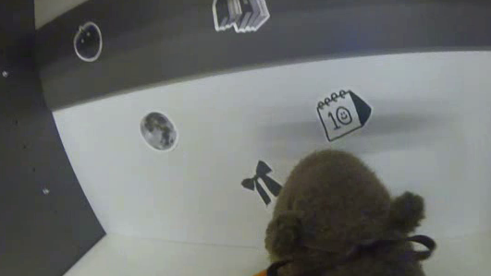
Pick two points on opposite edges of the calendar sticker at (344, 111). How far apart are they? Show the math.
True size ~ 4.0 cm
Opposite edges: (321, 123), (365, 101)
Size in the image = sqrt((365 - 321)**2 + (123 - 101)**2) = 49 px
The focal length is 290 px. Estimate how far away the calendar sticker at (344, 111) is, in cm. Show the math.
Distance from the camera = focal length * true size / size in the image = 290 * 4.0 / 49 = 23.7 cm
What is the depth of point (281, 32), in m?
0.206
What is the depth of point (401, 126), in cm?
22.0
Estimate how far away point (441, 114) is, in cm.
21.0
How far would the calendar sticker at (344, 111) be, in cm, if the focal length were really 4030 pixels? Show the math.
Distance from the camera = focal length * true size / size in the image = 4030 * 4.0 / 49 = 329.0 cm
